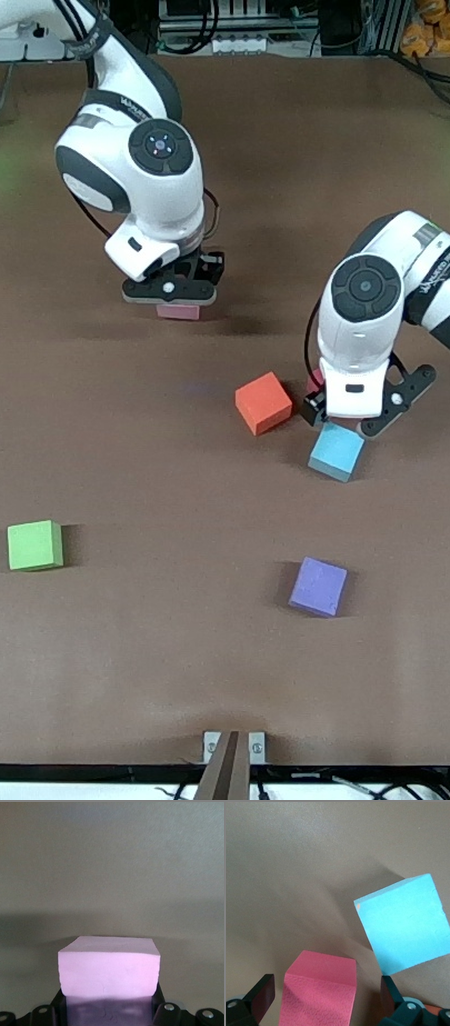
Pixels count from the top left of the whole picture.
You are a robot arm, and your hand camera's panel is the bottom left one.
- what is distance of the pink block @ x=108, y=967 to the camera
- About 12.5 centimetres from the camera.
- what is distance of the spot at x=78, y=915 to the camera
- About 19.6 centimetres from the camera.
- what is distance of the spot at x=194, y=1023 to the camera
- About 10.5 centimetres from the camera.
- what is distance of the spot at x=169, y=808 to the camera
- About 17.6 centimetres from the camera.
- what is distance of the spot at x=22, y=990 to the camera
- About 21.1 centimetres from the camera.
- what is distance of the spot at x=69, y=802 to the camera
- About 17.9 centimetres from the camera.
